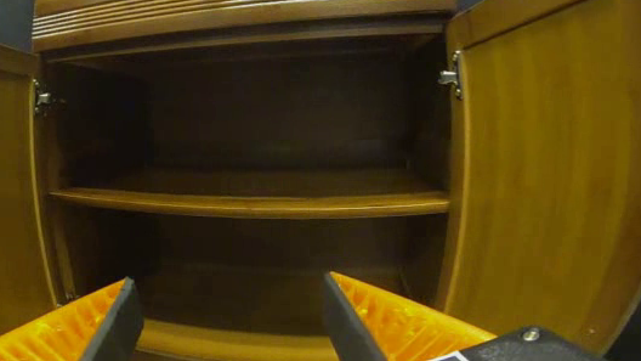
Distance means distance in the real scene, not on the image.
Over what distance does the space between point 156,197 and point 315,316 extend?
0.40m

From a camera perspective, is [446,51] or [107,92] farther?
[107,92]

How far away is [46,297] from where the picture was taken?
466mm

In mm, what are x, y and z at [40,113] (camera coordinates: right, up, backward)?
(-398, 94, -442)

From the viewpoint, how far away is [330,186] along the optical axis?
586 millimetres

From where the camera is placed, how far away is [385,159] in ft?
2.66

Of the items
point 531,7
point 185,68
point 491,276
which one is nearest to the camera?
point 531,7

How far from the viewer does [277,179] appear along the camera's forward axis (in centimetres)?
64.1

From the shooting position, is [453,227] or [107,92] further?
[107,92]

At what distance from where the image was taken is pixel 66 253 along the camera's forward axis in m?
0.53

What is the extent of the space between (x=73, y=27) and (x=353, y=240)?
71.8 centimetres

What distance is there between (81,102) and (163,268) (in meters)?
0.52

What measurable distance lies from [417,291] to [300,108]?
0.47 metres

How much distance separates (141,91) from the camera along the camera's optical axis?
76.5cm

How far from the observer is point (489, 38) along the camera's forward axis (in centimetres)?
31.0

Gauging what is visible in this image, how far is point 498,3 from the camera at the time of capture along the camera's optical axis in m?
0.27

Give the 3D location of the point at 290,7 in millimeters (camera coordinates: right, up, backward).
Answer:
(-26, 215, -391)
